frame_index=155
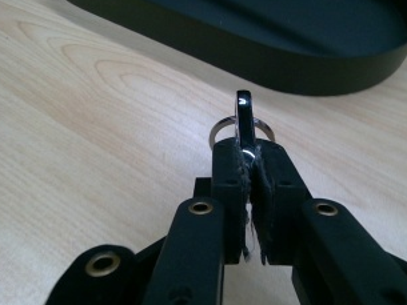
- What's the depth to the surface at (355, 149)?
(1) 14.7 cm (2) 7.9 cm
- (1)
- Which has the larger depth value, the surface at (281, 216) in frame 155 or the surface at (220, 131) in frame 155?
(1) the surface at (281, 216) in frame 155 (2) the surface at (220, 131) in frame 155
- (2)
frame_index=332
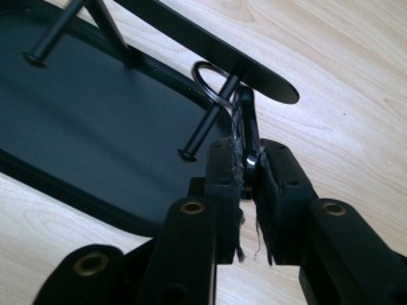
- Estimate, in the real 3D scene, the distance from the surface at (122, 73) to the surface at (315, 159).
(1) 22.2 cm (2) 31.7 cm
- (1)
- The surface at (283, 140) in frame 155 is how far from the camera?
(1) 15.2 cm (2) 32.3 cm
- (1)
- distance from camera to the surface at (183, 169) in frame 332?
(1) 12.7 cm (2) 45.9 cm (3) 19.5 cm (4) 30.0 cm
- (4)
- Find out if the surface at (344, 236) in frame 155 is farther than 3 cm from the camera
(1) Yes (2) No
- (1)
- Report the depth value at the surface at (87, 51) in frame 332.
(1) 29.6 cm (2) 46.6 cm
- (1)
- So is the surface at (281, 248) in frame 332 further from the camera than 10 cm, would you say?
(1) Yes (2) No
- (2)
